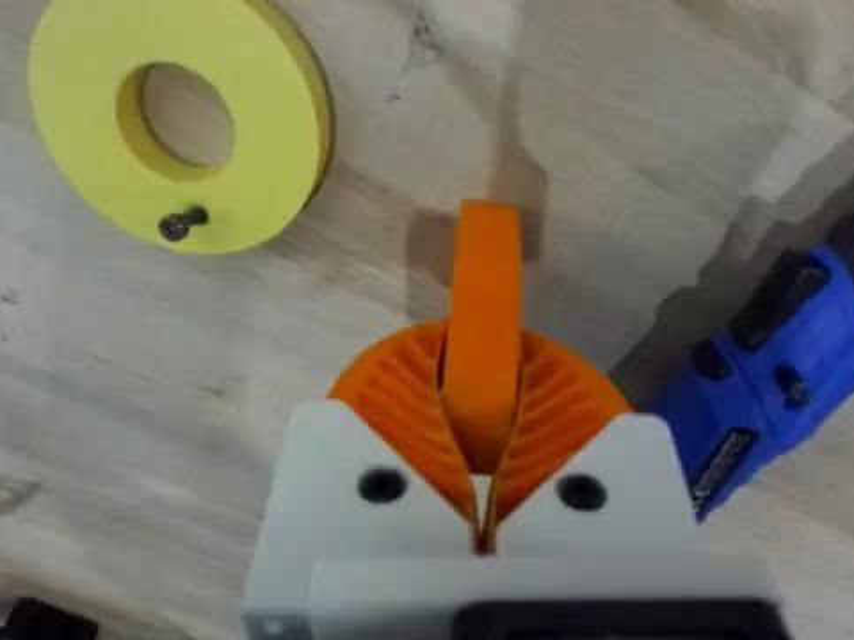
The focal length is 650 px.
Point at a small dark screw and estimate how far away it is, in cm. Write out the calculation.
Position in the image: (178, 223)
Endpoints: (161, 232), (209, 216)
Size in pixels = sqrt((209 - 161)**2 + (232 - 216)**2) = 51 px
Physical size ~ 1.6 cm
Distance from the camera = focal length * physical size / size in pixels = 650 * 1.6 / 51 = 20.4 cm
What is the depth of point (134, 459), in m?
0.298
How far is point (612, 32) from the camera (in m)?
0.194
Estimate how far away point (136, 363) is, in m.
0.269
